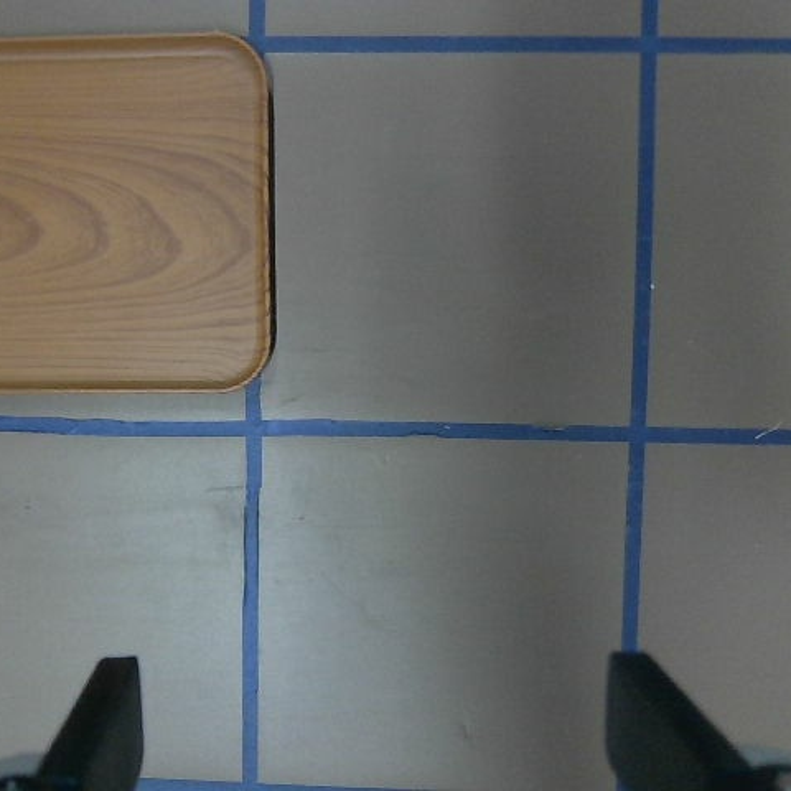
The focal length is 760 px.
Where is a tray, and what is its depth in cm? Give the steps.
Location: (28, 213)
Opposite edges: (27, 39), (32, 388)
Size in pixels = sqrt((32 - 27)^2 + (388 - 39)^2) = 349 px
Real size: about 22.1 cm
Depth = focal length * real size / size in pixels = 760 * 22.1 / 349 = 48.1 cm
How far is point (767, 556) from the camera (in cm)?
48.1
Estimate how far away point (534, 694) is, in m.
0.492
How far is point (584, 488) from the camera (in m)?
0.483
